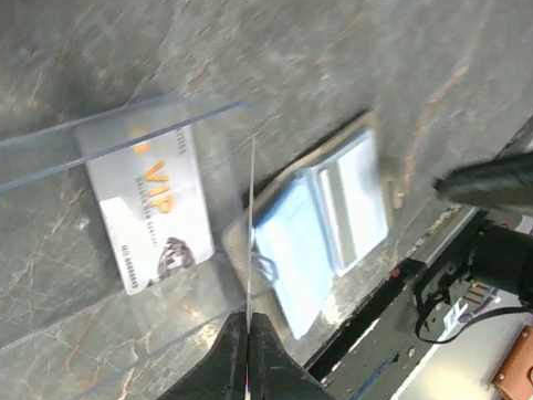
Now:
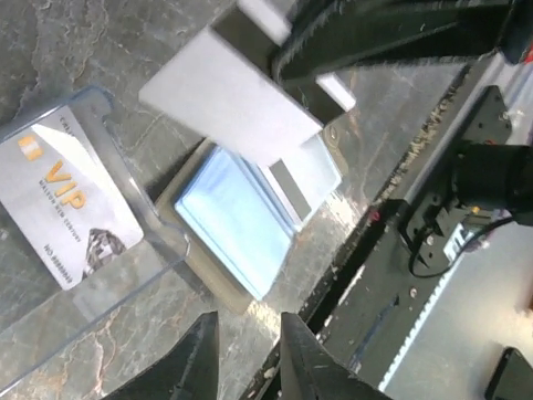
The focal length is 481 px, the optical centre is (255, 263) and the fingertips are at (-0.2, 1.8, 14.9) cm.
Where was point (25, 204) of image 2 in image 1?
[117, 198]
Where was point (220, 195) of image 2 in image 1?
[291, 227]
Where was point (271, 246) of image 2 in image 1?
[319, 287]
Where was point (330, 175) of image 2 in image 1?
[380, 227]
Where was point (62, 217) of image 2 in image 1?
[147, 219]
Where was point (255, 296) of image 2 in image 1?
[294, 332]
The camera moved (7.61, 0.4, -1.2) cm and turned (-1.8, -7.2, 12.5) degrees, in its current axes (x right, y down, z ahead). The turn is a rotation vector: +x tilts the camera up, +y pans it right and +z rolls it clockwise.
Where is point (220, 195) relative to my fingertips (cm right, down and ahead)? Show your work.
Same point in image 1: (291, 227)
Lens distortion: small
Without the rotation = (291, 227) rotated by (1.8, 7.2, -12.5) degrees = (342, 197)
Shift in x = 342 - 220 = 122 px
Pixels from centre = 342 - 255 = 87 px
Depth = (focal length * move right - pixels from centre * move ahead) / shift = (481 * 7.61 - 87 * (-1.2)) / 122 = (3660.41 - (-104.4)) / 122 = 3764.81 / 122 = 30.9 cm
Right of the camera = (x - centre x) * depth / focal length = (220 - 255) * 30.9 / 481 = -2.2 cm
Down from the camera = (y - centre y) * depth / focal length = (195 - 263) * 30.9 / 481 = -4.4 cm
Offset = (right, down, depth) - fingertips = (-2.2, -4.4, 30.9) - (-0.2, 1.8, 14.9) = (-2.0, -6.2, 16.0) cm
Is that point where the fingertips would close? no
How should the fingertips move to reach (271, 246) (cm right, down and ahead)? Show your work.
Same point in image 1: (319, 287)
Lens distortion: small
Without the rotation = (319, 287) rotated by (1.8, 7.2, -12.5) degrees = (384, 251)
Shift in x = 384 - 271 = 113 px
Pixels from centre = 384 - 255 = 129 px
Depth = (focal length * move right - pixels from centre * move ahead) / shift = (481 * 7.61 - 129 * (-1.2)) / 113 = (3660.41 - (-154.8)) / 113 = 3815.21 / 113 = 33.8 cm
Right of the camera = (x - centre x) * depth / focal length = (271 - 255) * 33.8 / 481 = 1.1 cm
Down from the camera = (y - centre y) * depth / focal length = (246 - 263) * 33.8 / 481 = -1.2 cm
Offset = (right, down, depth) - fingertips = (1.1, -1.2, 33.8) - (-0.2, 1.8, 14.9) = (1.3, -3.0, 18.9) cm
Is that point where the fingertips would close? no
